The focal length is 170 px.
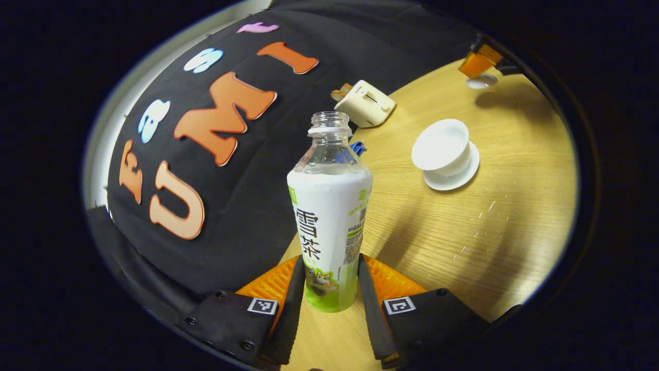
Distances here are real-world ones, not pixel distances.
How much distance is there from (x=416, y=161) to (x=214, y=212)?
0.629 m

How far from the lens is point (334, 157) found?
0.324 ft

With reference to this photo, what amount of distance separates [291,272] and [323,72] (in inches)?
29.92

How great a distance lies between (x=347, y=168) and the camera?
0.095m

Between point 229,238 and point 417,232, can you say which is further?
point 229,238

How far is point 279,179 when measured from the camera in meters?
0.539

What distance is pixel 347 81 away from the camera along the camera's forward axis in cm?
57.0

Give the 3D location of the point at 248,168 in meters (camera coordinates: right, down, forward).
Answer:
(-0.275, -0.079, 0.503)

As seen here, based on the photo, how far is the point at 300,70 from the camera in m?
0.502

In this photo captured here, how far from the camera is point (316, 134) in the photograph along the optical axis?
102 millimetres

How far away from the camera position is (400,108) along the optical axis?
47.5cm

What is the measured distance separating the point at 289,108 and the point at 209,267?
808mm

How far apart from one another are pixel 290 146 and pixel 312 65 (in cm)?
43.9

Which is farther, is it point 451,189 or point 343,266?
point 451,189

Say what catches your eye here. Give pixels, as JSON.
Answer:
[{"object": "tilting water bottle", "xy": [329, 216]}, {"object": "table", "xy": [494, 216]}, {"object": "teacup", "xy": [441, 149]}]

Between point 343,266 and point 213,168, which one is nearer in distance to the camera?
point 343,266

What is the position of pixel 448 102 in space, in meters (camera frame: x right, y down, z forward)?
(0.259, -0.217, 0.244)

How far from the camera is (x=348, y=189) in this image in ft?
0.300
